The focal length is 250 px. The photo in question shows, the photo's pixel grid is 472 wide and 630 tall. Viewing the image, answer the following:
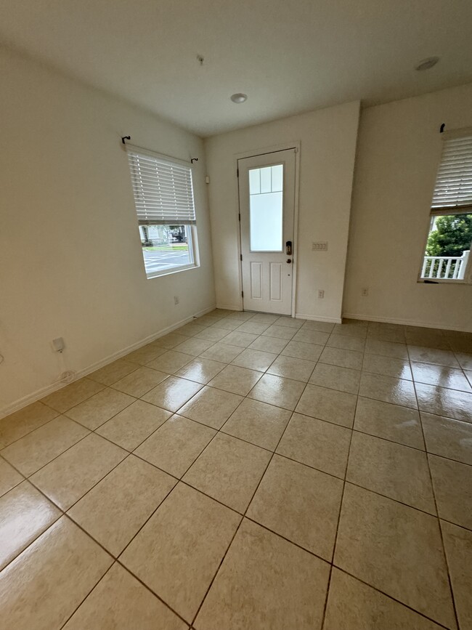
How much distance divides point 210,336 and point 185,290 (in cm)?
88

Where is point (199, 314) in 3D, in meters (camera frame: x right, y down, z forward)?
(-0.59, -0.01, 4.06)

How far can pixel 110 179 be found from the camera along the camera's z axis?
2.53 meters

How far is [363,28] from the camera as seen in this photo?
1780mm

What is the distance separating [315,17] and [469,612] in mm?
3162

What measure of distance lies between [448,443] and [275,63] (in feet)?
10.2

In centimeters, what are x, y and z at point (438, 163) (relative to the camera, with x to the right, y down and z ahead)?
(228, -170, 283)

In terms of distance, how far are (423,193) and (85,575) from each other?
423cm

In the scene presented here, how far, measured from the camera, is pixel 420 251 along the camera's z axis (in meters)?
3.10

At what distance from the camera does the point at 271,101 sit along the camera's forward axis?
106 inches

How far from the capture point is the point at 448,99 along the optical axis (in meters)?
2.65

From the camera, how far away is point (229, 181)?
3680 mm

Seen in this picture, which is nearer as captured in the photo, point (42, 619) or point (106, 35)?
point (42, 619)

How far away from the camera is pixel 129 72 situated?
83.6 inches

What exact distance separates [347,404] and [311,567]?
1.12 m

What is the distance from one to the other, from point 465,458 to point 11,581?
2.32m

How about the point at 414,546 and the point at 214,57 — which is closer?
the point at 414,546

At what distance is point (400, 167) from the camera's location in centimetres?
298

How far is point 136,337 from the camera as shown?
3045mm

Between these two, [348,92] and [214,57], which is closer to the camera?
[214,57]

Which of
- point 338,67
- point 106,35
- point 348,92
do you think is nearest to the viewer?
point 106,35

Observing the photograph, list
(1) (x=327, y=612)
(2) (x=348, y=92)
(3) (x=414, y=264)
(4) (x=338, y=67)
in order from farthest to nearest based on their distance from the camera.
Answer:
(3) (x=414, y=264)
(2) (x=348, y=92)
(4) (x=338, y=67)
(1) (x=327, y=612)

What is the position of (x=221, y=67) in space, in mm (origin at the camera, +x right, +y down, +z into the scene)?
(-119, -2083, 2111)
